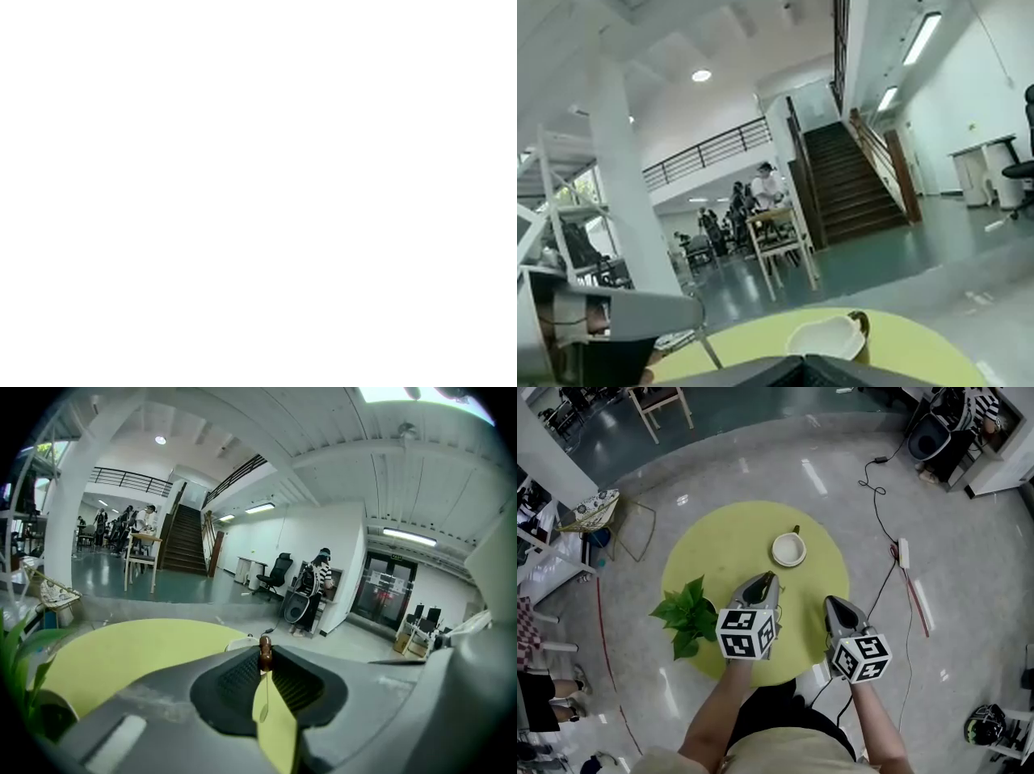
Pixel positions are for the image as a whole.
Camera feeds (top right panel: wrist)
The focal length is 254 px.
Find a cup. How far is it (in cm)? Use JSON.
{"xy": [827, 337], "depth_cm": 29.6}
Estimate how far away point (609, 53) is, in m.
1.480
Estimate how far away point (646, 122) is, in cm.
645.5
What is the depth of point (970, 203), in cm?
277.6
